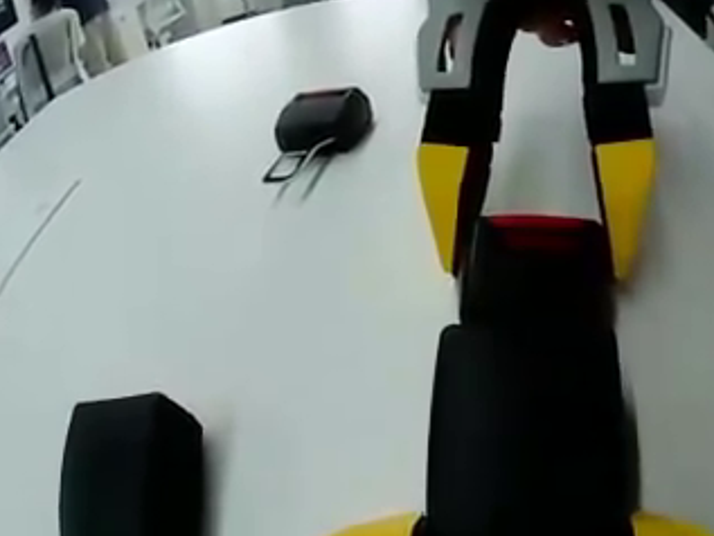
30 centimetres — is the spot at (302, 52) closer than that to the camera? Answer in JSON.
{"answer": false}
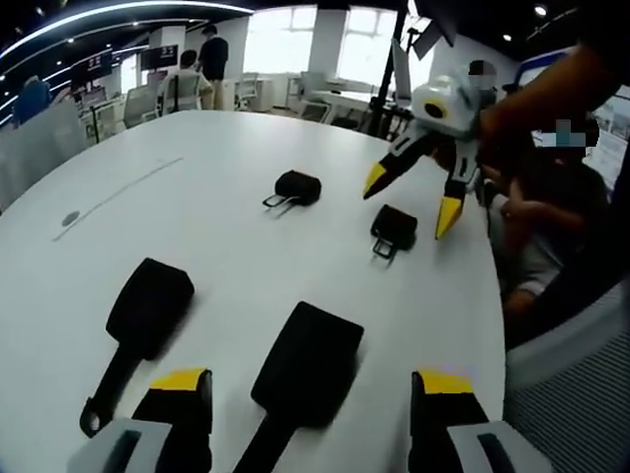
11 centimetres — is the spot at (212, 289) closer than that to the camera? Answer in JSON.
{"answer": false}
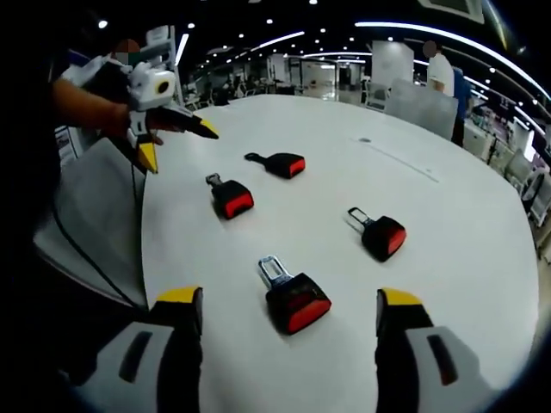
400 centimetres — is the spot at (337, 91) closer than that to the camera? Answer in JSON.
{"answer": false}
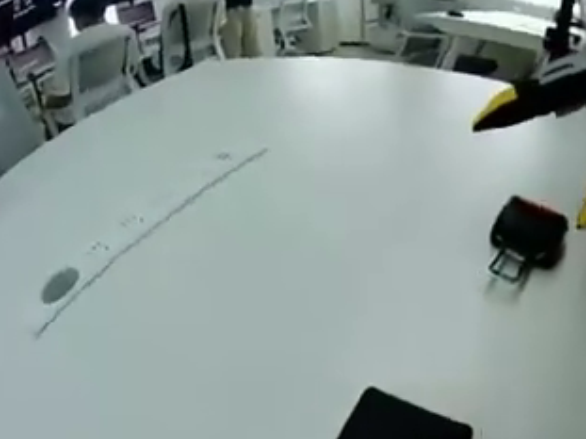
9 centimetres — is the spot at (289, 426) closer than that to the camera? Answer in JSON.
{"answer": false}
